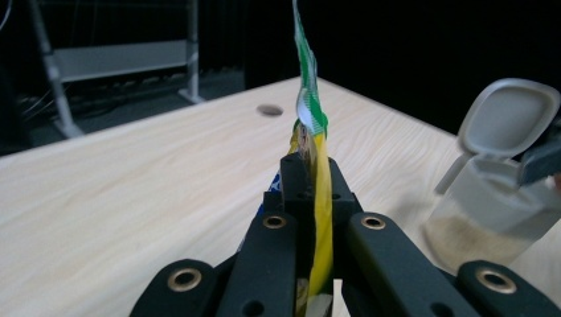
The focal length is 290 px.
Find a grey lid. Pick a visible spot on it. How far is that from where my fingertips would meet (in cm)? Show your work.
Where the fingertips would meet: pixel (304, 177), depth ~ 11.4 cm
Grey lid: pixel (512, 110), depth ~ 28.3 cm
Ahead = object depth - fingertip depth = 28.3 - 11.4 = 16.9 cm
Right of the fingertips ~ 22.1 cm
Down from the fingertips ~ -5.6 cm
Total distance = sqrt(ahead**2 + right**2 + down**2) = sqrt(16.9**2 + 22.1**2 + (-5.6)**2) = 28.4 cm
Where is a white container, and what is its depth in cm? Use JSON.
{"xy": [491, 217], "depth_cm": 25.4}
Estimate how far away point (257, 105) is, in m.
0.545
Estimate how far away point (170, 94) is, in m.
2.068
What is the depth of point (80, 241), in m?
0.257
